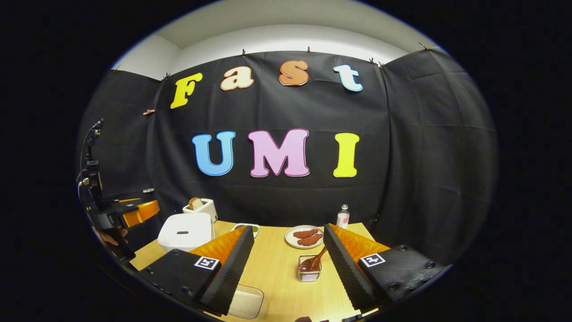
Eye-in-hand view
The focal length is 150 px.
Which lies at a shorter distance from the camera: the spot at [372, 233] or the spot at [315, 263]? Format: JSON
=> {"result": "spot at [315, 263]"}
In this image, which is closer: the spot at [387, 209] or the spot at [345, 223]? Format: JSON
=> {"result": "spot at [345, 223]"}
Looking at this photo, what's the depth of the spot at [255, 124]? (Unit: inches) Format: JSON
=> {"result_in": 31.4}
